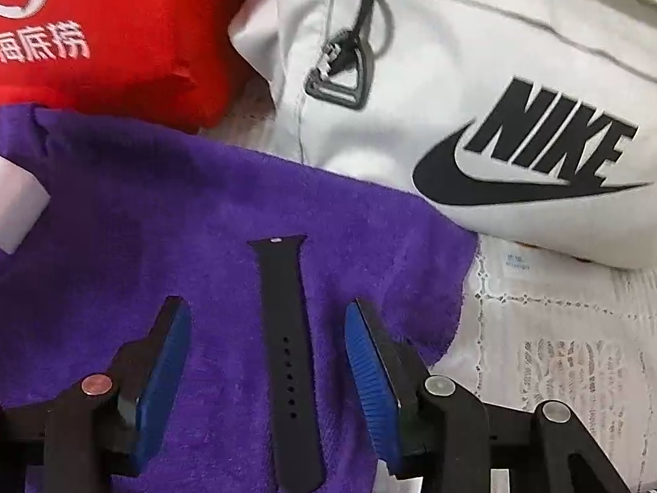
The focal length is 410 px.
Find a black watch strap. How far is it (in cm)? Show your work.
Location: (290, 361)
Endpoints: (266, 368), (313, 364)
Size in the image = √((313 - 266)² + (368 - 364)²) = 47 px
Physical size ≈ 2.2 cm
Distance = focal length × physical size / size in the image = 410 × 2.2 / 47 = 19.2 cm
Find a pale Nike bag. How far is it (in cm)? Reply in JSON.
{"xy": [490, 71], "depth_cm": 15.7}
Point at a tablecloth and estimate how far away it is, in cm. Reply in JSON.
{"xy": [590, 349], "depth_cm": 16.9}
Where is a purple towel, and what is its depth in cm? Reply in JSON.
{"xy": [153, 255], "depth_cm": 22.5}
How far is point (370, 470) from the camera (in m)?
0.129
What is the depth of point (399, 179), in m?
0.202
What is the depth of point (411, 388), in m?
0.075
